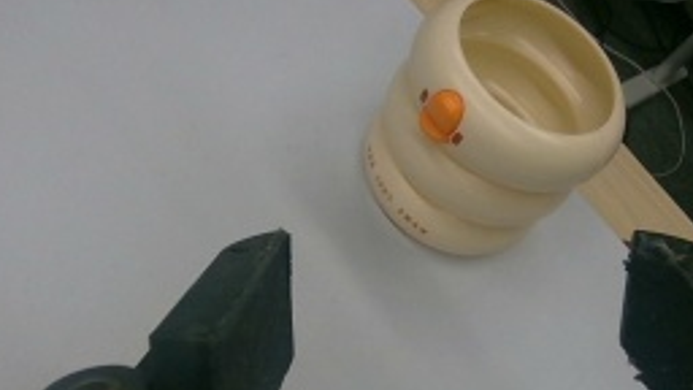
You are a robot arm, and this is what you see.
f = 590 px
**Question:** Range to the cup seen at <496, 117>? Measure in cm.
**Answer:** Around 22.9 cm.

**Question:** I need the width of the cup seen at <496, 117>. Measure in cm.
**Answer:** Around 9.3 cm.

